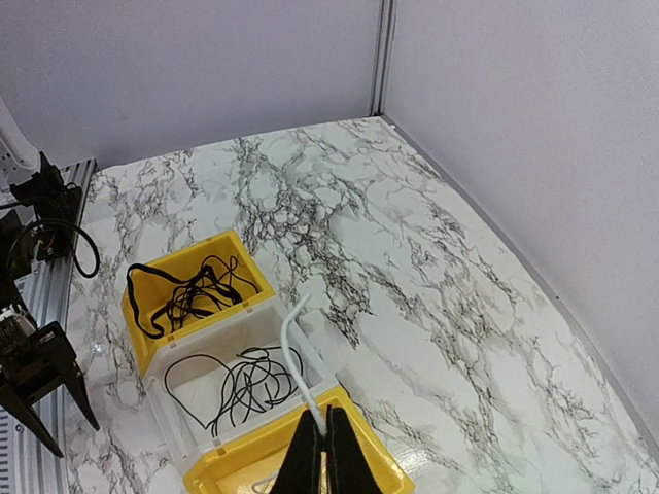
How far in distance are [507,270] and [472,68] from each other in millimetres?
362

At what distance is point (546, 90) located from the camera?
0.416 meters

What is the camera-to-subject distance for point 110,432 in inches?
12.66

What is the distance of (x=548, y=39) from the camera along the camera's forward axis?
379 millimetres

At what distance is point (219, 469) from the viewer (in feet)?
0.904

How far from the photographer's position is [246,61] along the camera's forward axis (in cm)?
70.8

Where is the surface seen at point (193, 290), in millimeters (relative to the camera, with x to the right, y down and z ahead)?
(-167, 61, 443)

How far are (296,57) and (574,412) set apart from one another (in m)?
0.856

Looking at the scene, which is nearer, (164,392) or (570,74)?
(164,392)

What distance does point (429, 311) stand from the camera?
1.509ft

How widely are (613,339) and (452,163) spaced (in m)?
0.456

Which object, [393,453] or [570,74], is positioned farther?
[570,74]

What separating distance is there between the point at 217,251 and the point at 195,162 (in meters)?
0.339

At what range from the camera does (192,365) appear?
1.177 ft

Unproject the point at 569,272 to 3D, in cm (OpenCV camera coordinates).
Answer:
(38.5, 4.3, 45.6)

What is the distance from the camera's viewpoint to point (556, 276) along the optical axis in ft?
1.583

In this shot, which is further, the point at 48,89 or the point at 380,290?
the point at 48,89
